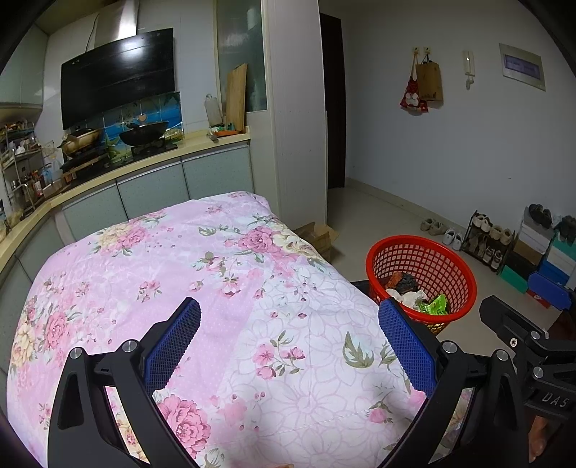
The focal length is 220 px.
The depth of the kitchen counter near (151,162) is 35.5 inches.
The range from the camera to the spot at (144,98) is 40.1 inches.
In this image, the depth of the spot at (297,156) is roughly 40.8 inches.
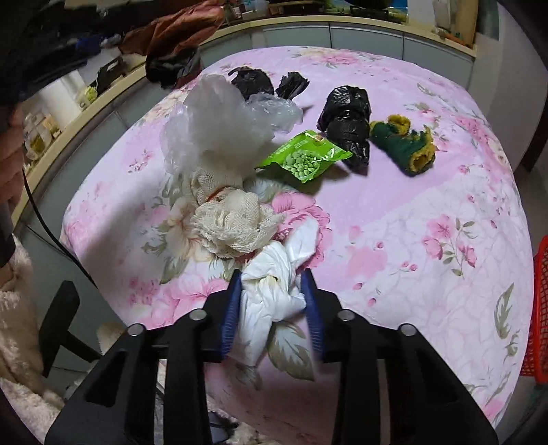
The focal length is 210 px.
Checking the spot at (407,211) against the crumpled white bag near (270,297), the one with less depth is the crumpled white bag near (270,297).
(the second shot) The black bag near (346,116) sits 6.0 inches from the camera.
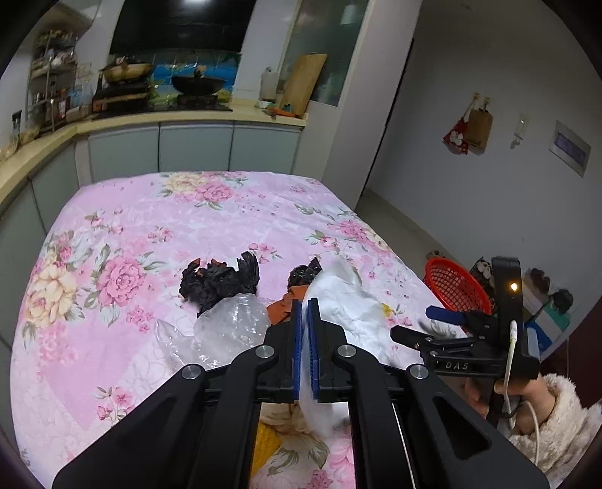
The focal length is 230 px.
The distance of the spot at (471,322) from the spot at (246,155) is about 46.1 inches.
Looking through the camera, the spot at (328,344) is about 3.5 inches away.
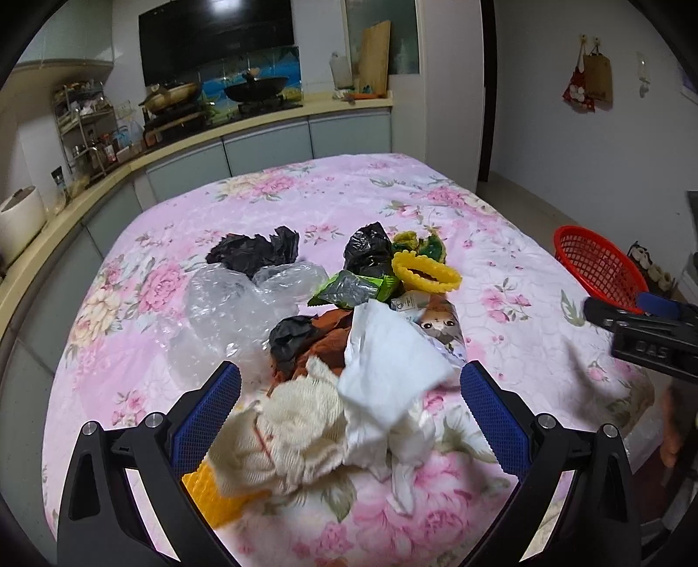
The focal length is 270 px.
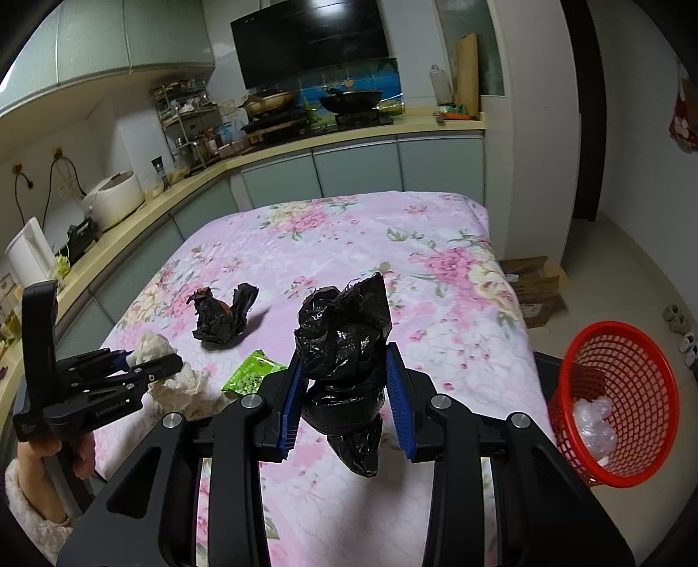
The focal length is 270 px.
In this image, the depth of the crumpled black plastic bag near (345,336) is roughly 3.9 inches.
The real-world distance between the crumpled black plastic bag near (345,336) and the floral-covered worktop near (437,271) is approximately 10.0 inches.
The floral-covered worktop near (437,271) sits 12.7 inches from the camera.
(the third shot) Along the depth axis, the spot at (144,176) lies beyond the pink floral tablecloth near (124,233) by 5.1 inches.
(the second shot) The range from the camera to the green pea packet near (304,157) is 6.0 inches.
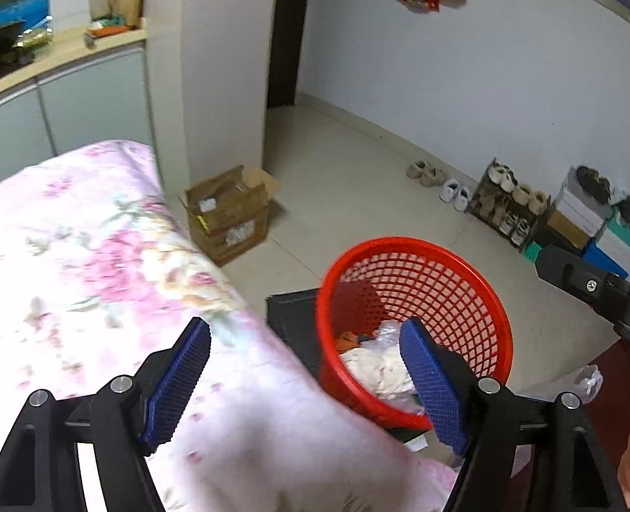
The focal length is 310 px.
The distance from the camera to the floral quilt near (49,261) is 8.7 inches.
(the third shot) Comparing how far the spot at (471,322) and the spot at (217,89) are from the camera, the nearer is the spot at (471,322).
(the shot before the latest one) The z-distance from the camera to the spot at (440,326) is 10.1 inches.
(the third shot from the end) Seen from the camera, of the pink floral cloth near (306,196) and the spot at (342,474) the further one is the pink floral cloth near (306,196).
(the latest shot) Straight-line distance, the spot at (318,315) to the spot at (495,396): 7.9 inches.
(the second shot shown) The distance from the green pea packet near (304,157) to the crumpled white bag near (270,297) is 4.1 inches.
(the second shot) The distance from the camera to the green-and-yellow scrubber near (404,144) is 5.6 inches.
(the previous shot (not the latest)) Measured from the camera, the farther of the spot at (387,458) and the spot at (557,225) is the spot at (557,225).
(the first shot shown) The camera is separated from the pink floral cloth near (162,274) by 12.4 inches.
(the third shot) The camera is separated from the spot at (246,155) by 43.7 inches.
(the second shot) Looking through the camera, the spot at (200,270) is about 5.4 inches away.
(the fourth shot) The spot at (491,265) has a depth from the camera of 9.9 inches.
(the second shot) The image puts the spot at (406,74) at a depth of 10.4 inches.
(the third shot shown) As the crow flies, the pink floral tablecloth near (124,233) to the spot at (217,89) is 44.8 inches.
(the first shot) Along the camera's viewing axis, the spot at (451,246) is 55.1 inches out.
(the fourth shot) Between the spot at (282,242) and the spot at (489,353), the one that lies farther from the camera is the spot at (282,242).
